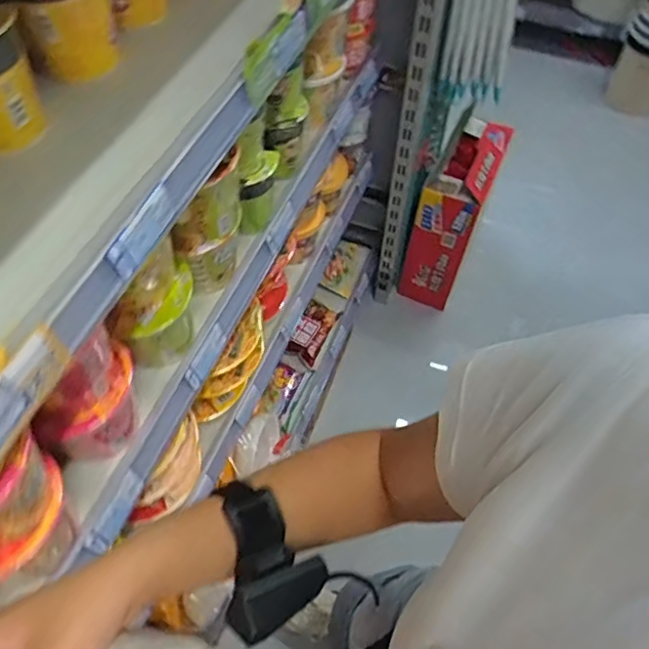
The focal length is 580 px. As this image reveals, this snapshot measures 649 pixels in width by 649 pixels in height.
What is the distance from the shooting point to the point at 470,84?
1.31 m

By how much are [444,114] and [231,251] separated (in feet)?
3.23

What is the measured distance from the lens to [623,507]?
0.20 m

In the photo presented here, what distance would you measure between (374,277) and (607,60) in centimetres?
129.2

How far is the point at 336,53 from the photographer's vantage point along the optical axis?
1004mm

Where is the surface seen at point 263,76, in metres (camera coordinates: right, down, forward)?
(-0.073, -0.297, 0.692)

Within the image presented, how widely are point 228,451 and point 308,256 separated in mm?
451

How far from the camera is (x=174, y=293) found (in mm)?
723

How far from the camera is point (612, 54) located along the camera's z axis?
2.07 meters

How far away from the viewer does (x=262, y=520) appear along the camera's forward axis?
388 millimetres

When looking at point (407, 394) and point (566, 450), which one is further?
point (407, 394)

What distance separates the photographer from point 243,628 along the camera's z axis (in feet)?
1.19

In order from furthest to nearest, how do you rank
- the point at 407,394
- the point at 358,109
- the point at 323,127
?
1. the point at 407,394
2. the point at 358,109
3. the point at 323,127

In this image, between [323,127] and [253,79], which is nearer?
[253,79]

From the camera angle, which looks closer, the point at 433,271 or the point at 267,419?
the point at 267,419

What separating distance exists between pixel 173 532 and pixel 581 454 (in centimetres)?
26.6

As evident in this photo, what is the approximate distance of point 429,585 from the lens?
0.28m

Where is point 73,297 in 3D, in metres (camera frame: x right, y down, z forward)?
(-0.205, -0.022, 0.473)

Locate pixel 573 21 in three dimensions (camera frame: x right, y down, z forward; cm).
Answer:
(92.4, -112.8, 214.7)

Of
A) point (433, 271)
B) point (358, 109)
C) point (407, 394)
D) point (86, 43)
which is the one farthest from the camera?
point (407, 394)

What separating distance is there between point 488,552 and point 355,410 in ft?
6.00

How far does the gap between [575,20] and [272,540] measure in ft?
7.86

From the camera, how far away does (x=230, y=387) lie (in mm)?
955
